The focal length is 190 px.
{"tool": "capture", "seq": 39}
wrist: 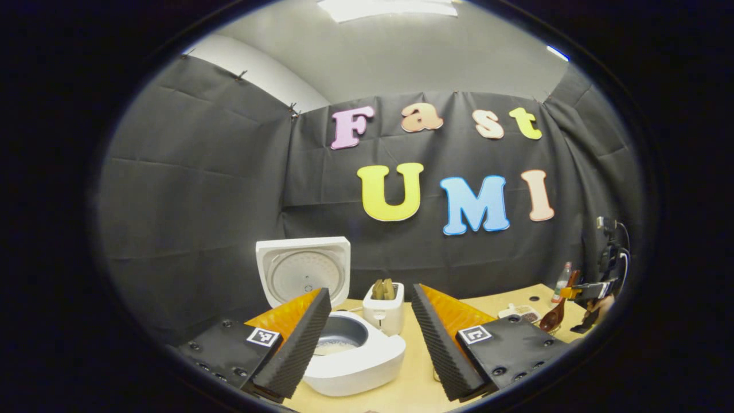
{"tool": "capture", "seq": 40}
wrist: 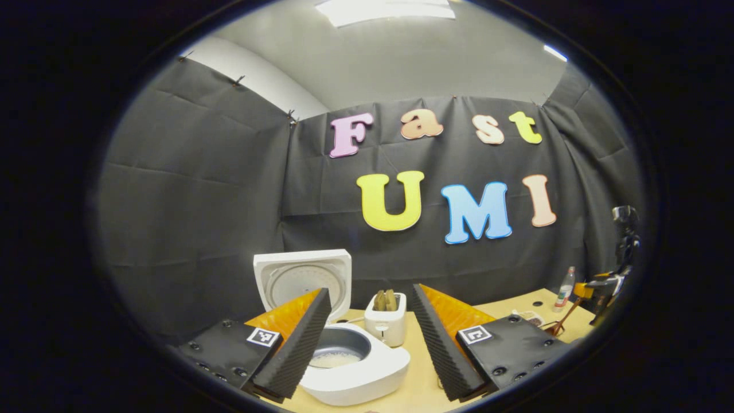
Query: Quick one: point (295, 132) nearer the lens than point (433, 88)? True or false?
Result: true
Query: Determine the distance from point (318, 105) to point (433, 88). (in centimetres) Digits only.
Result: 194.9
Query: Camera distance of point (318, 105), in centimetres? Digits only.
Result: 263.9
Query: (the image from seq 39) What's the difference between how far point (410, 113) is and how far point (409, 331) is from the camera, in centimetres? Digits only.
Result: 40.1
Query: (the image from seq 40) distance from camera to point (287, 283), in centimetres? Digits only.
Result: 38.5
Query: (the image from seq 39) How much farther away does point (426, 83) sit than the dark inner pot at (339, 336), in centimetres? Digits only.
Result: 160.9
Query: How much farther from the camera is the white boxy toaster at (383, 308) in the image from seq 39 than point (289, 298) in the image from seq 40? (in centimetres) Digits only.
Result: 10.8
